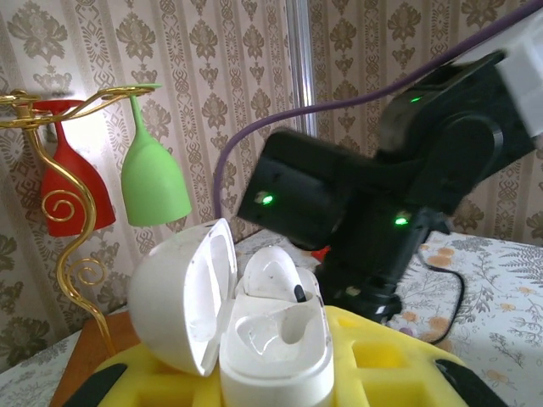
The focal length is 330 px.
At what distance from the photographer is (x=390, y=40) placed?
707 mm

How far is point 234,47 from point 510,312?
682mm

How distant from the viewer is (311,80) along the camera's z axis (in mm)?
852

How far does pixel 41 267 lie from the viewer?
1.572 ft

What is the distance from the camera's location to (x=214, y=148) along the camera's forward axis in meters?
0.70

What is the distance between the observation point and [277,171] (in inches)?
8.16

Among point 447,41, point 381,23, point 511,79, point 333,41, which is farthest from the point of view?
point 333,41

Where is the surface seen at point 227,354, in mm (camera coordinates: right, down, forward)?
(-8, 25, 56)

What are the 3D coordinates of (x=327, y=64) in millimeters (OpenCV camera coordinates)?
(131, -348, 818)

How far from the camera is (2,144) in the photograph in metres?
0.43

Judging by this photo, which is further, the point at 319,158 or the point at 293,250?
the point at 293,250

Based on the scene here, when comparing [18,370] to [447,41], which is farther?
[447,41]

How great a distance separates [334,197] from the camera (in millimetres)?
209

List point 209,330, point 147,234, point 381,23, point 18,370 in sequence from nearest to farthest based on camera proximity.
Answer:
point 209,330, point 18,370, point 147,234, point 381,23

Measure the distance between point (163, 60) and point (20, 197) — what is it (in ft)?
1.05

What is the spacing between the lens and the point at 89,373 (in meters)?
0.40

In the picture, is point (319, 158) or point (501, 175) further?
point (501, 175)

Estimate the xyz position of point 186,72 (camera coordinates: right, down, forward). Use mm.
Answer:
(-167, -250, 624)

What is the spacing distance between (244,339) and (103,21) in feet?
1.96

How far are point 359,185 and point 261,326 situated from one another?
15.8cm

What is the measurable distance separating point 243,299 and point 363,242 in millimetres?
155

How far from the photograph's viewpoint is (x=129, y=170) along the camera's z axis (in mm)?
405

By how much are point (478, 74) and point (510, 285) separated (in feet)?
1.49
